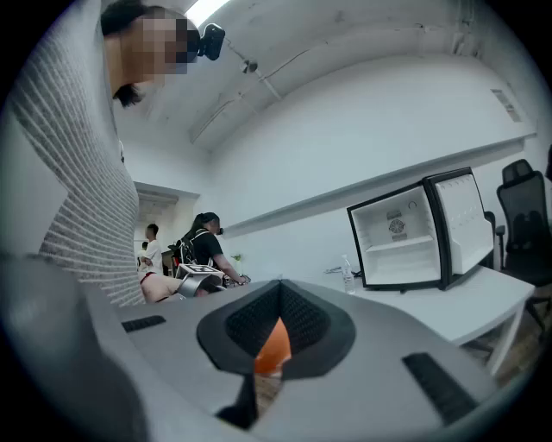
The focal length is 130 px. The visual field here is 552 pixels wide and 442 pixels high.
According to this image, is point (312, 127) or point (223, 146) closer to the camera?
point (312, 127)

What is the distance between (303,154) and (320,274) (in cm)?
130.9

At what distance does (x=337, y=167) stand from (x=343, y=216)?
0.47m

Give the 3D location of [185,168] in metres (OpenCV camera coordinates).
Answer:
(-1.766, -0.966, 2.114)

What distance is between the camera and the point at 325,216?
4.261 feet

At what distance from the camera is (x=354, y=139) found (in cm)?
105.4

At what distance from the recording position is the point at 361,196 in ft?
3.66

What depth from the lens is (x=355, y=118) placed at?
1.04 m

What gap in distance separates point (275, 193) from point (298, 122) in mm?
966

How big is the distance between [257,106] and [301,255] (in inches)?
92.17

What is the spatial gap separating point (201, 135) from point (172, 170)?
891 millimetres

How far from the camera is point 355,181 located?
3.417 feet

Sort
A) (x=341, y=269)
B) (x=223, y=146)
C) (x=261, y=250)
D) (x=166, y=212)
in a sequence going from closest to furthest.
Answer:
(x=341, y=269)
(x=261, y=250)
(x=223, y=146)
(x=166, y=212)

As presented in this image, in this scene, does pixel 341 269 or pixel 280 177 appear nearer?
pixel 341 269

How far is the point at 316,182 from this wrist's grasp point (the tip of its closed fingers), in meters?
1.27

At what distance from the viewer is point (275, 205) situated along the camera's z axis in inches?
58.60

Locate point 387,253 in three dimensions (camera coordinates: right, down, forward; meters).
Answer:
(0.696, 0.218, 0.664)

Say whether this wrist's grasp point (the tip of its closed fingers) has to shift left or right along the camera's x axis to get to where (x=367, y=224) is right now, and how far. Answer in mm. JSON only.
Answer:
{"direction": "right", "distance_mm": 613}

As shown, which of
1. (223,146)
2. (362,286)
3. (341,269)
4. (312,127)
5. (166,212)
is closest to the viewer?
(362,286)

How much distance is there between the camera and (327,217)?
4.224 ft

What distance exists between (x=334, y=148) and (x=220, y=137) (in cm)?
228.1

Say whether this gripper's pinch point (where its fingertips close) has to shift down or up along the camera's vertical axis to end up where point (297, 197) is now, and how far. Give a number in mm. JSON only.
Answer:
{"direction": "up", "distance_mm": 279}

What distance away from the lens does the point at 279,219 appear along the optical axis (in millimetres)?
1587

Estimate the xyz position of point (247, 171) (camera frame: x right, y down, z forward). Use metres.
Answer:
(-0.446, -0.696, 1.816)

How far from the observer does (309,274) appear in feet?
4.40

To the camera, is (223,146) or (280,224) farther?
(223,146)

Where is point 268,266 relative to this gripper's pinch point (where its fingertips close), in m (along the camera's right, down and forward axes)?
(-0.109, 0.568, 1.535)
